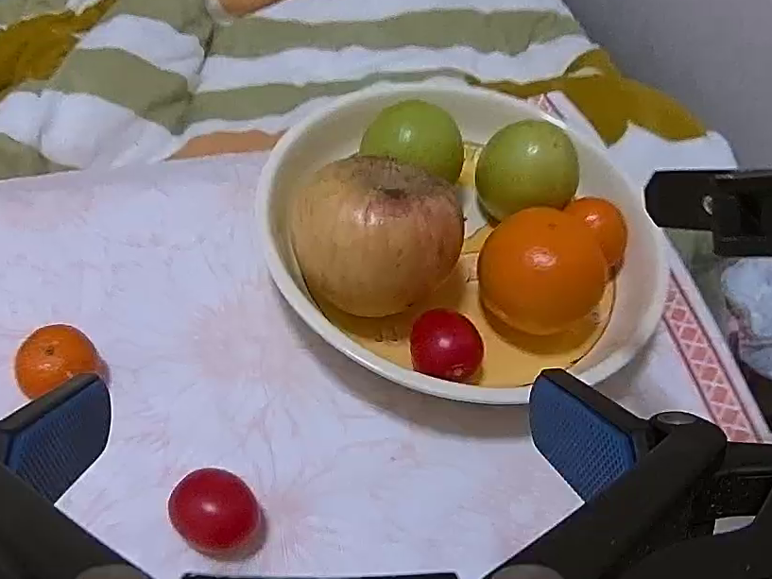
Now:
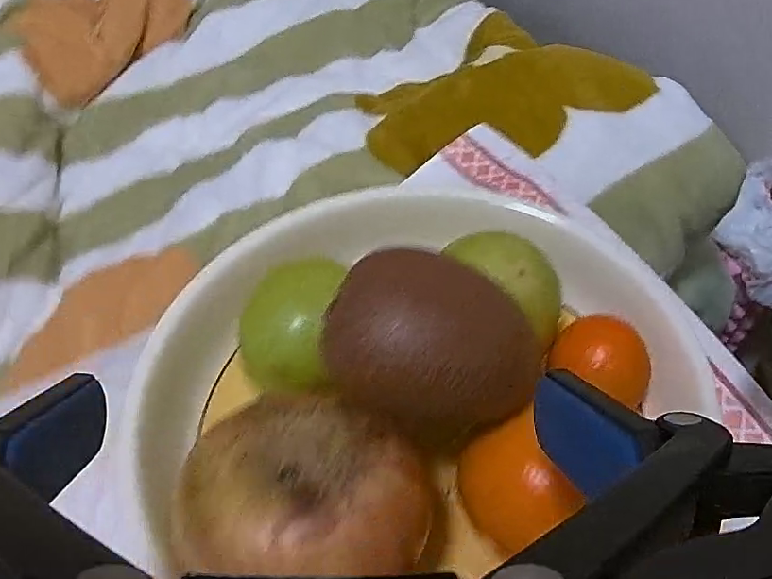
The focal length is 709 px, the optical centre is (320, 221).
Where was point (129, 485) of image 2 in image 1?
[263, 191]
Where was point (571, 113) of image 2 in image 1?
[631, 127]
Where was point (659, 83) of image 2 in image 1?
[708, 133]
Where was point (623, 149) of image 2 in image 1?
[664, 161]
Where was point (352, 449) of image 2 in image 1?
[428, 184]
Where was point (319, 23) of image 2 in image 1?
[454, 14]
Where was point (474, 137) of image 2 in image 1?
[551, 98]
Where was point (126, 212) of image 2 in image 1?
[253, 103]
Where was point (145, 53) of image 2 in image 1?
out of view
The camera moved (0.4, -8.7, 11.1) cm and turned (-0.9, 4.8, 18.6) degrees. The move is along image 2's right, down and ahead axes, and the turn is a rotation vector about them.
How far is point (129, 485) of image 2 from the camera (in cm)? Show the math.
In image 1: (263, 191)
Lens distortion: too large to triangulate
Depth ≈ 20.4 cm
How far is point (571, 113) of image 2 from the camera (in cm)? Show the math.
In image 1: (631, 127)
Lens distortion: too large to triangulate
Depth ≈ 46.7 cm
